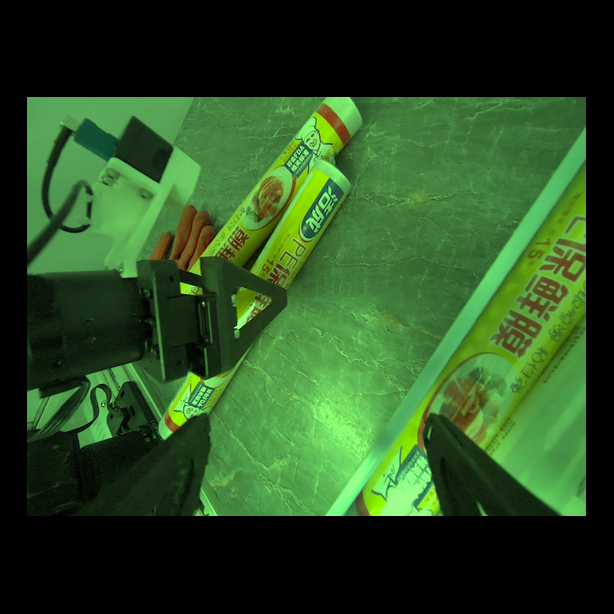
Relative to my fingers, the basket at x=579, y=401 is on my right.
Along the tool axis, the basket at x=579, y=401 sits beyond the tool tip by 2.0 cm.
